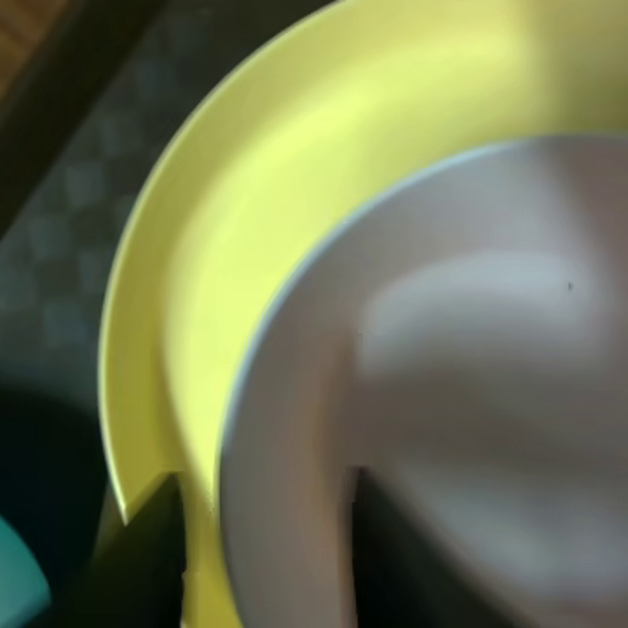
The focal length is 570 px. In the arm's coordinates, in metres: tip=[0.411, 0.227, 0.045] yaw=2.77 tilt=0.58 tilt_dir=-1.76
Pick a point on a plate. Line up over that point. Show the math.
Plate: pixel (398, 81)
Spot straight below the gripper: (280, 475)
Error right in the image ≈ 0.031 m
Error up in the image ≈ 0.098 m
Image right, in the arm's axes = (cos(yaw), sin(yaw)) = (cos(2.77), sin(2.77)) = (-0.932, 0.363)
Image up, in the arm's axes = (-sin(yaw), cos(yaw)) = (-0.363, -0.932)
Move = error right · image right + error up · image up = 0.031 · (-0.932, 0.363) + 0.098 · (-0.363, -0.932) = (-0.064, -0.080) m
New position = tip + move = (0.411, 0.227) + (-0.064, -0.080) = (0.347, 0.147) m
Length of the move = √((-0.064)² + (-0.080)²) = 0.102 m
Already lined up (within 0.02 m)? 0.102 ≥ 0.02, so no
